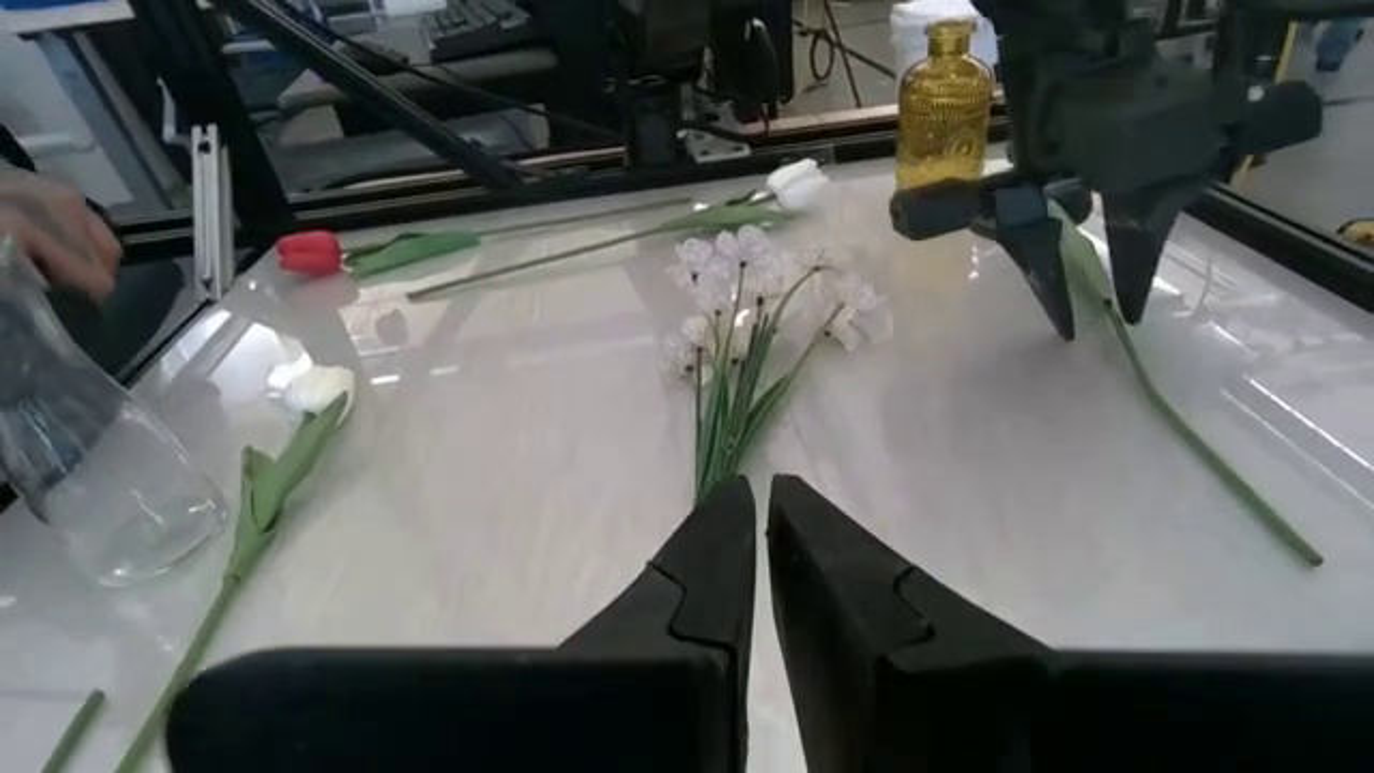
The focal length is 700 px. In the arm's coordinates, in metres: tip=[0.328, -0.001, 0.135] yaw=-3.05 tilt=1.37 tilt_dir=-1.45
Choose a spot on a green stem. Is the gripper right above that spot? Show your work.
Green stem: pixel (74, 733)
Where the gripper would land: below the image
Gap right in the image ≈ -0.250 m
Gap up in the image ≈ 0.059 m
Image right, in the arm's axes = (cos(yaw), sin(yaw)) = (cos(-3.05), sin(-3.05)) = (-0.996, -0.091)
Image up, in the arm's axes = (-sin(yaw), cos(yaw)) = (0.091, -0.996)
Move = gap right · image right + gap up · image up = -0.250 · (-0.996, -0.091) + 0.059 · (0.091, -0.996) = (0.254, -0.036) m
Goal = tip + move = (0.328, -0.001) + (0.254, -0.036) = (0.582, -0.037) m
Distance to move = √(0.254² + (-0.036)²) = 0.257 m
Lined up (within 0.02 m)? 0.257 ≥ 0.02, so no
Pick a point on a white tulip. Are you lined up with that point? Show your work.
White tulip: pixel (327, 383)
Where the gripper would land: below the image
Gap right in the image ≈ -0.226 m
Gap up in the image ≈ 0.237 m
Image right, in the arm's axes = (cos(yaw), sin(yaw)) = (cos(-3.05), sin(-3.05)) = (-0.996, -0.091)
Image up, in the arm's axes = (-sin(yaw), cos(yaw)) = (0.091, -0.996)
Move = gap right · image right + gap up · image up = -0.226 · (-0.996, -0.091) + 0.237 · (0.091, -0.996) = (0.247, -0.215) m
Goal = tip + move = (0.328, -0.001) + (0.247, -0.215) = (0.575, -0.216) m
Distance to move = √(0.247² + (-0.215)²) = 0.327 m
Lined up (within 0.02 m)? 0.327 ≥ 0.02, so no
